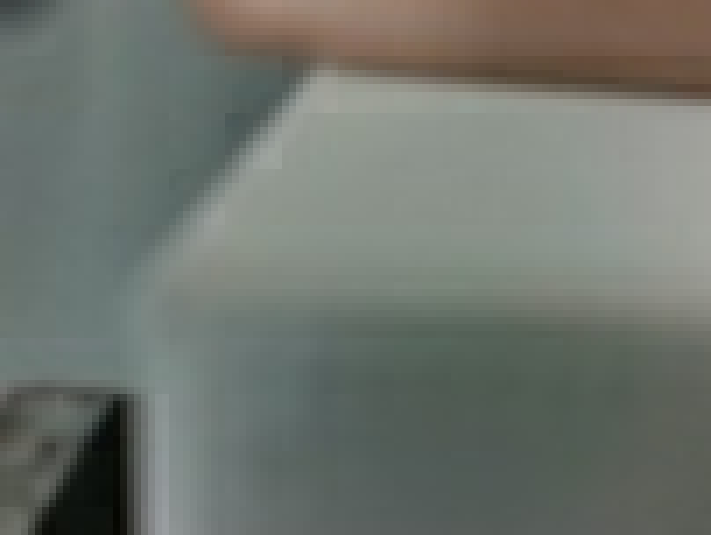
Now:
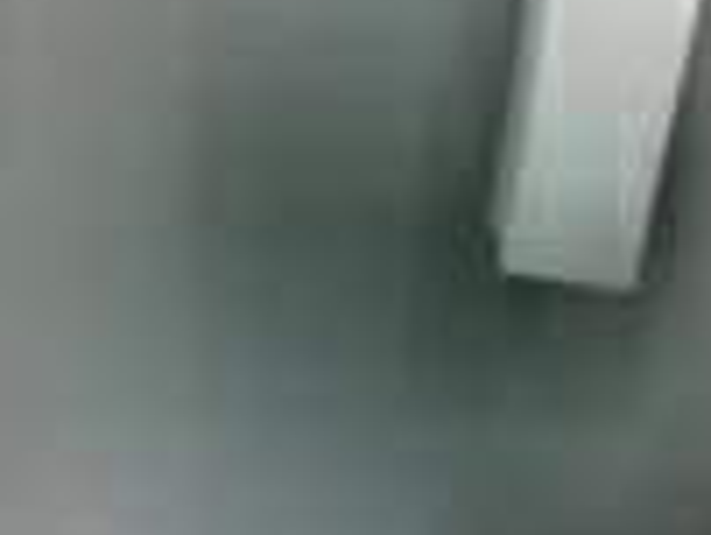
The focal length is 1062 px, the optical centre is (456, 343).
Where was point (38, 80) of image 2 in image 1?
[113, 56]
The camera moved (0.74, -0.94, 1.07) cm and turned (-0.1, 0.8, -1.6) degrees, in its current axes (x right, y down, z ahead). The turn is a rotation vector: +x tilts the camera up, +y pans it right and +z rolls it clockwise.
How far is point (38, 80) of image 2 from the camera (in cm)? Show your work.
Same point in image 1: (113, 56)
Lens distortion: small
Without the rotation = (113, 56) rotated by (0.1, -0.8, 1.6) degrees = (105, 43)
Disparity in x = 105 - 38 = 67 px
Pixels from centre = 105 - 456 = -351 px
Depth = (focal length * move right - pixels from centre * move ahead) / disparity = (1062 * 0.74 - (-351) * 1.07) / 67 = (785.88 - (-375.57)) / 67 = 1161.45 / 67 = 17.3 cm
